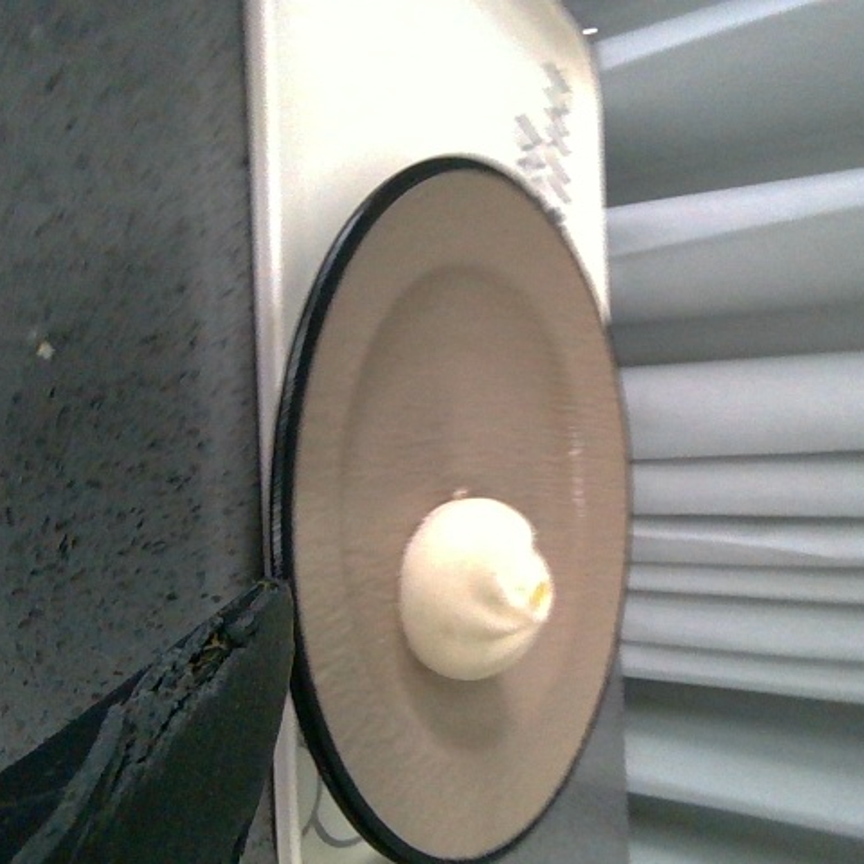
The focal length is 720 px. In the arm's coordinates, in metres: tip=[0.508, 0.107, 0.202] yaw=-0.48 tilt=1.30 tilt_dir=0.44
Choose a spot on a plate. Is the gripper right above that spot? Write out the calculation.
Plate: pixel (459, 380)
Where the gripper would land: (11, 623)
Offset right in the picture ~ 0.112 m
Offset up in the picture ~ 0.097 m
Picture right, in the arm's axes = (cos(yaw), sin(yaw)) = (cos(-0.48), sin(-0.48)) = (0.887, -0.462)
Picture up, in the arm's axes = (-sin(yaw), cos(yaw)) = (0.462, 0.887)
Move = offset right * picture right + offset up * picture up = 0.112 * (0.887, -0.462) + 0.097 * (0.462, 0.887) = (0.144, 0.034) m
Goal = tip + move = (0.508, 0.107) + (0.144, 0.034) = (0.652, 0.141) m
Distance to move = sqrt(0.144**2 + 0.034**2) = 0.148 m
Lined up (within 0.02 m)? 0.148 >= 0.02, so no
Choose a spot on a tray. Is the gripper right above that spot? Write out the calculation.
Tray: pixel (404, 108)
Where the gripper would land: (11, 623)
Offset right in the picture ~ 0.087 m
Offset up in the picture ~ 0.209 m
Picture right, in the arm's axes = (cos(yaw), sin(yaw)) = (cos(-0.48), sin(-0.48)) = (0.887, -0.462)
Picture up, in the arm's axes = (-sin(yaw), cos(yaw)) = (0.462, 0.887)
Move = offset right * picture right + offset up * picture up = 0.087 * (0.887, -0.462) + 0.209 * (0.462, 0.887) = (0.174, 0.145) m
Goal = tip + move = (0.508, 0.107) + (0.174, 0.145) = (0.682, 0.252) m
Distance to move = sqrt(0.174**2 + 0.145**2) = 0.226 m
Lined up (within 0.02 m)? 0.226 >= 0.02, so no
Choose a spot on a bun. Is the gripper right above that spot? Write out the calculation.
Bun: pixel (470, 589)
Where the gripper would land: (11, 623)
Offset right in the picture ~ 0.095 m
Offset up in the picture ~ 0.018 m
Picture right, in the arm's axes = (cos(yaw), sin(yaw)) = (cos(-0.48), sin(-0.48)) = (0.887, -0.462)
Picture up, in the arm's axes = (-sin(yaw), cos(yaw)) = (0.462, 0.887)
Move = offset right * picture right + offset up * picture up = 0.095 * (0.887, -0.462) + 0.018 * (0.462, 0.887) = (0.093, -0.028) m
Goal = tip + move = (0.508, 0.107) + (0.093, -0.028) = (0.601, 0.079) m
Distance to move = sqrt(0.093**2 + (-0.028)**2) = 0.097 m
Lined up (within 0.02 m)? 0.097 >= 0.02, so no
